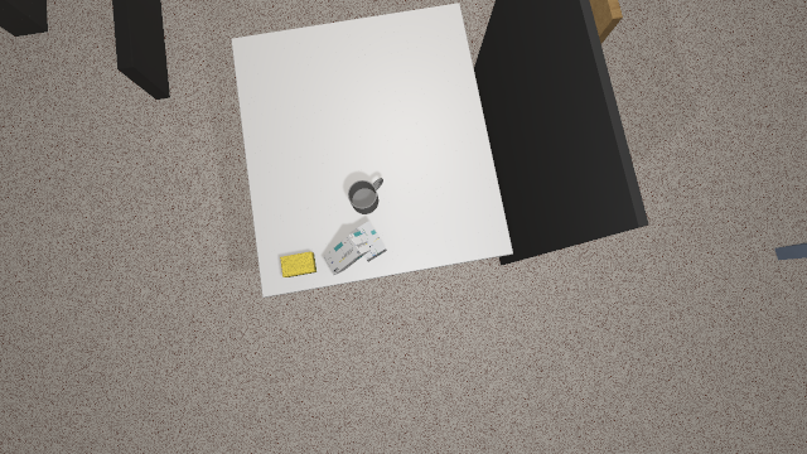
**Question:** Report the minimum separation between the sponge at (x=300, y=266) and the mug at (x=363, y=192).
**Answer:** Approx. 17 centimetres.

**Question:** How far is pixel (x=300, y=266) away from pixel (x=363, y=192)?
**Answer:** Approx. 28 centimetres.

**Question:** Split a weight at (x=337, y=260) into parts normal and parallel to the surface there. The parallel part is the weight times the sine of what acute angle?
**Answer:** Approx. 42 degrees.

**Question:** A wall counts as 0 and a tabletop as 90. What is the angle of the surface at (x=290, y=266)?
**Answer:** Approx. 90 degrees.

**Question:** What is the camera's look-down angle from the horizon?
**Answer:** Approx. 81 degrees.

